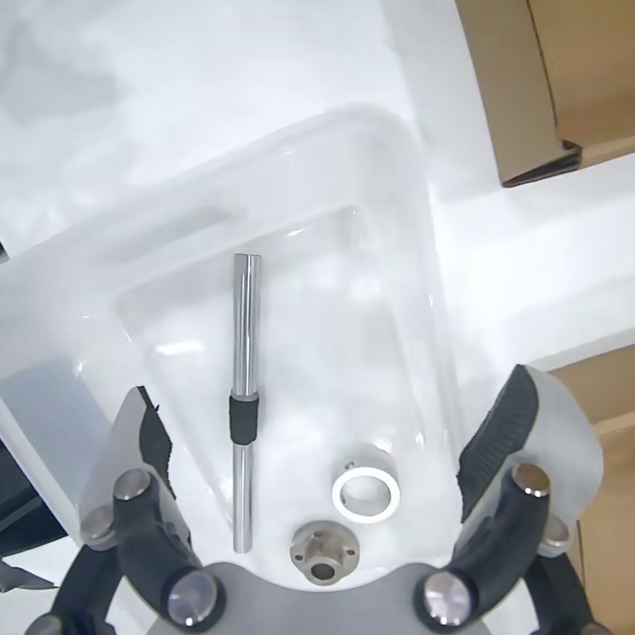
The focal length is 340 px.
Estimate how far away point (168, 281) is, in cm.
21.8
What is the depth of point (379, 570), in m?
0.283
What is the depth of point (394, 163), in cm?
18.6
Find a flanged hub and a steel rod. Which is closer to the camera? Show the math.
Flanged hub: pixel (322, 552), depth ≈ 25.5 cm
Steel rod: pixel (243, 332), depth ≈ 22.5 cm
Comparison: 22.5 < 25.5
Closer: steel rod
